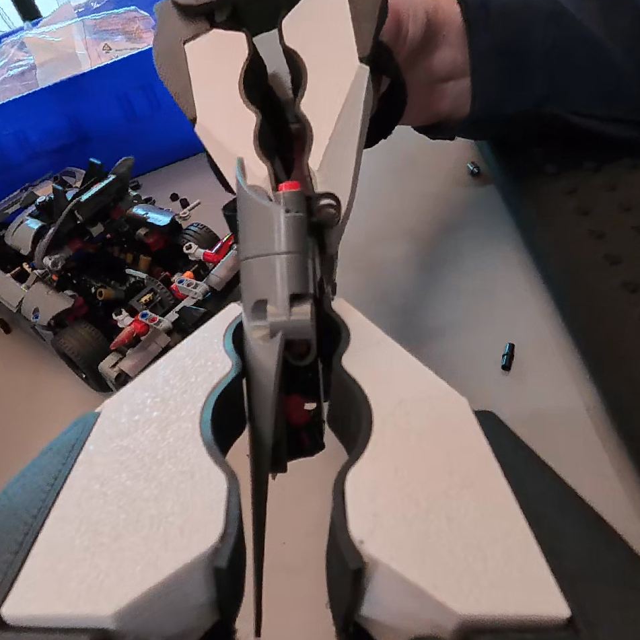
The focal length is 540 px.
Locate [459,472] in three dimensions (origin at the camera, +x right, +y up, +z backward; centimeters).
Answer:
(2.1, -2.4, -8.2)

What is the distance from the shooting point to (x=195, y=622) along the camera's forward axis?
0.068m

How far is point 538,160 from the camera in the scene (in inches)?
14.49

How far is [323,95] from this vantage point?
18.4 centimetres

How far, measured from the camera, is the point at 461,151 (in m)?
0.438

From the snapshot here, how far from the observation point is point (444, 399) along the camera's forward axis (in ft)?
0.319

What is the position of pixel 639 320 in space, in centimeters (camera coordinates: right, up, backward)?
(15.3, -0.2, -27.2)

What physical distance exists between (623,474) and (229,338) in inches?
8.26

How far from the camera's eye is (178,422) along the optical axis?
89 mm

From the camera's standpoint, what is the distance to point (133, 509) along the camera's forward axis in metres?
0.073

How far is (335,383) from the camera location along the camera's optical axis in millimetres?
104

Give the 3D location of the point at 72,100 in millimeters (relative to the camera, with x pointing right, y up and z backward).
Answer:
(-206, 177, -449)

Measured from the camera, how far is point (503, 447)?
8.7cm
